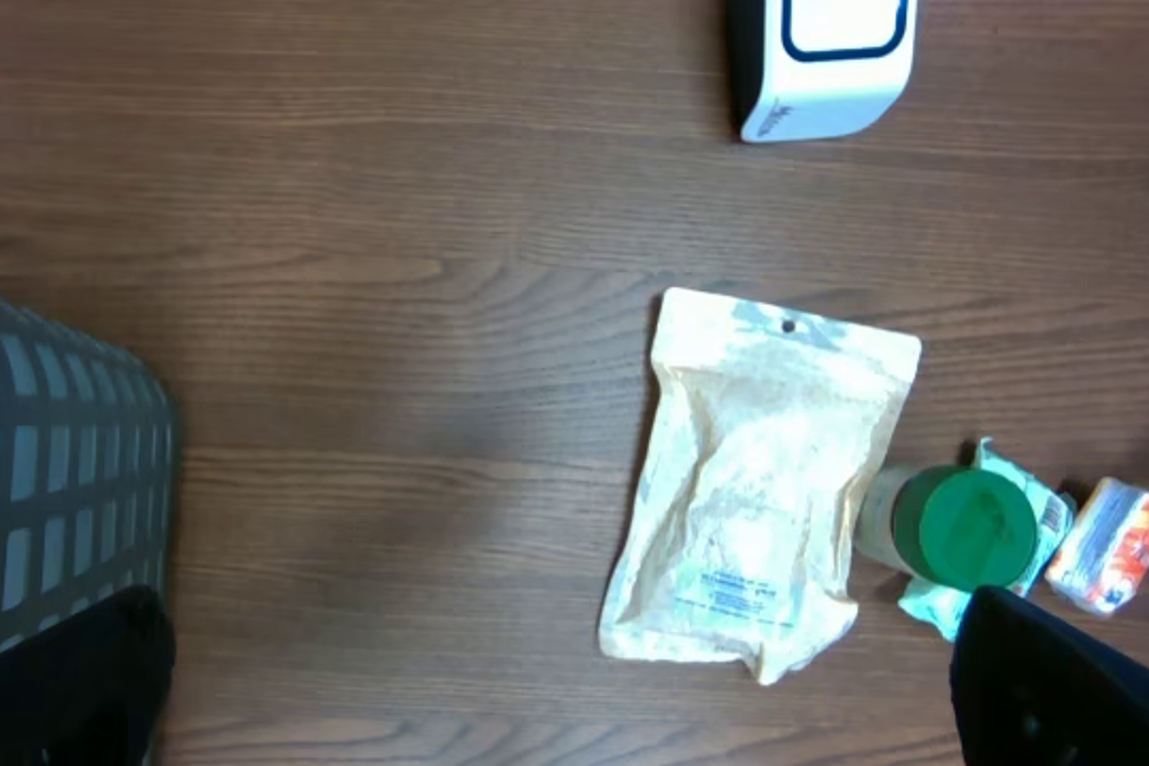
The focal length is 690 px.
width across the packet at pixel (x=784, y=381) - 131 millimeters
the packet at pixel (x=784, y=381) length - 217 millimeters
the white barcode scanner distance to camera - 385 millimeters
